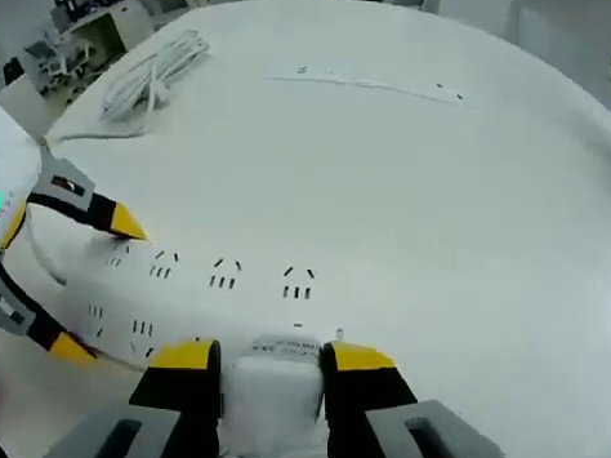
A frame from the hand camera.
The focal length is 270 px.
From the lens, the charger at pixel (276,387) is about 3.3 inches away.
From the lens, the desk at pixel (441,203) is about 8.8 inches away.
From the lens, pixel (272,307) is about 6.5 inches away.
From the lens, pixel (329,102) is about 11.7 inches away.
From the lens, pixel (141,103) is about 12.4 inches away.
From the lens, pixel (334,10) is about 20.7 inches away.
